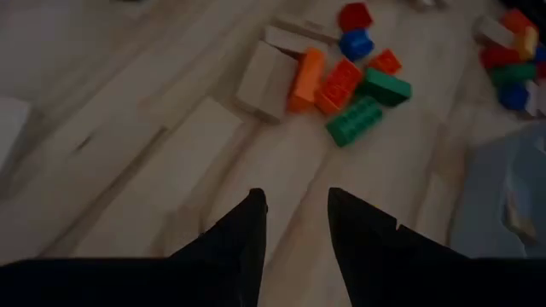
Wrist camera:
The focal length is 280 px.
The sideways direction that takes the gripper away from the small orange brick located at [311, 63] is left.
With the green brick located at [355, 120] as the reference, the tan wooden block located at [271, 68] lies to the left in the picture.
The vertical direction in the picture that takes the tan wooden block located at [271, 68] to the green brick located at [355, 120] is down.
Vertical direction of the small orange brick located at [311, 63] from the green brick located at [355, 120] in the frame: up
